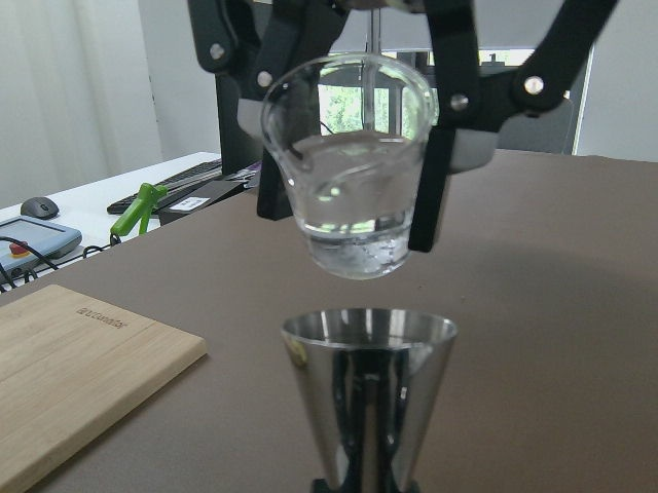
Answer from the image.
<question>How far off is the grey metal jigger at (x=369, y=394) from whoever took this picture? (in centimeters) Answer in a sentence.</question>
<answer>From the lens, the grey metal jigger at (x=369, y=394) is about 13.8 cm away.</answer>
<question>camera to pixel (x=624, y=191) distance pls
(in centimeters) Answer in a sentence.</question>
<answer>The photo places pixel (x=624, y=191) at a depth of 88.3 cm.</answer>
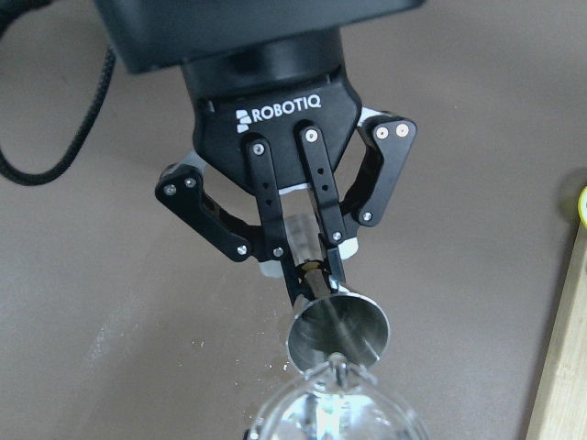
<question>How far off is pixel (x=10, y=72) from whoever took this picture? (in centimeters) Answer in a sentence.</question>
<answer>From the lens, pixel (x=10, y=72) is about 36.6 cm away.</answer>
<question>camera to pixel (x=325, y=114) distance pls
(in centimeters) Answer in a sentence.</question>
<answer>The photo places pixel (x=325, y=114) at a depth of 18.6 cm.</answer>
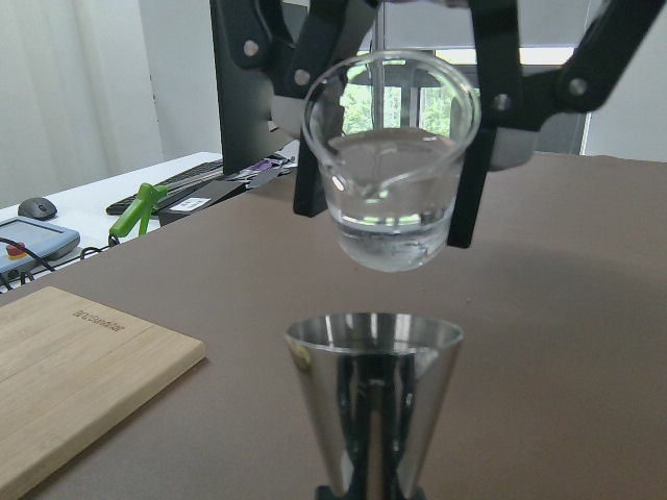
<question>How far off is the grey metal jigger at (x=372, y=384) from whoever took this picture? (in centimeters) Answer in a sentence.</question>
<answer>From the lens, the grey metal jigger at (x=372, y=384) is about 11.7 cm away.</answer>
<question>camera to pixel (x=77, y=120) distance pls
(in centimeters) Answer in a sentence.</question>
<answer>The photo places pixel (x=77, y=120) at a depth of 238.1 cm.</answer>
